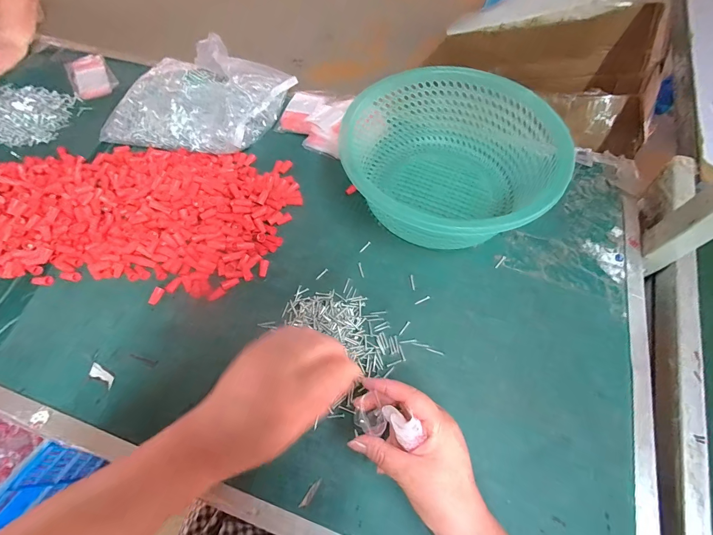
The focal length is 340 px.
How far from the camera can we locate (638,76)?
1.005 m

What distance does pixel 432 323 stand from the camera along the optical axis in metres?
0.407

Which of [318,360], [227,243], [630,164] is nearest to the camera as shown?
[318,360]

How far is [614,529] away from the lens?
0.314 metres

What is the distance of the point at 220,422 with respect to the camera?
0.787 feet

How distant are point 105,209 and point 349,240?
0.356 meters

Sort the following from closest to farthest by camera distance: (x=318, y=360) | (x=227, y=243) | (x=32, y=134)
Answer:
(x=318, y=360), (x=227, y=243), (x=32, y=134)

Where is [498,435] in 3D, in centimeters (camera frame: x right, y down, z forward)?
(15.0, 17.6, 35.8)

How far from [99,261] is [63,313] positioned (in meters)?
0.076

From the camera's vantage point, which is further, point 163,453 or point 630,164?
point 630,164

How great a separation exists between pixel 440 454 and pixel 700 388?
30.9 cm

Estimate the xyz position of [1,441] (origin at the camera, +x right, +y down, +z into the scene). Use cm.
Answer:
(-104.8, 51.3, 100.3)

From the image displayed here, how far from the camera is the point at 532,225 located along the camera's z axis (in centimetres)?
47.2

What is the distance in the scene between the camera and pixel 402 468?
0.883 feet

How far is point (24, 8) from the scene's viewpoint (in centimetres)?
67.6

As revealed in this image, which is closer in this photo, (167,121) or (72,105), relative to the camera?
(167,121)

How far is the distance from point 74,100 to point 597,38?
1359mm

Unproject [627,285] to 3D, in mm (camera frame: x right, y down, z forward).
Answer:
(344, 23, 430)

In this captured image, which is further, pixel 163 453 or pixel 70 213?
pixel 70 213

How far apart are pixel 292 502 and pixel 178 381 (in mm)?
179

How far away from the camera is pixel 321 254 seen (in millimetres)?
456

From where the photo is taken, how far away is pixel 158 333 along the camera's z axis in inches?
16.36

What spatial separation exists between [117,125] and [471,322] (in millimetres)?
623
